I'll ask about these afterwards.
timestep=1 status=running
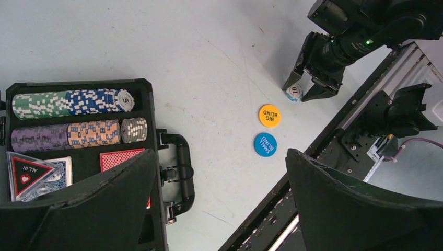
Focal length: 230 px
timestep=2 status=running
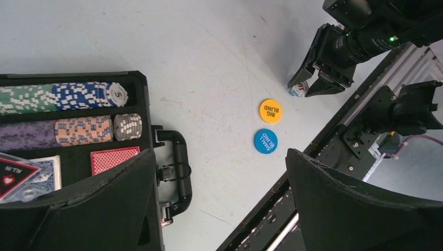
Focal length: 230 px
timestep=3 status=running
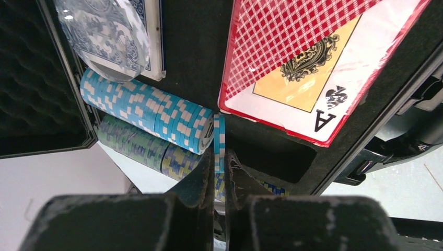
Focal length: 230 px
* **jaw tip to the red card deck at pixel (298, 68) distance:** 7.4 centimetres
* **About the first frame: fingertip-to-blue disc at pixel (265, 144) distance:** 33.4 centimetres
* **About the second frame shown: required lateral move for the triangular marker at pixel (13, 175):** left
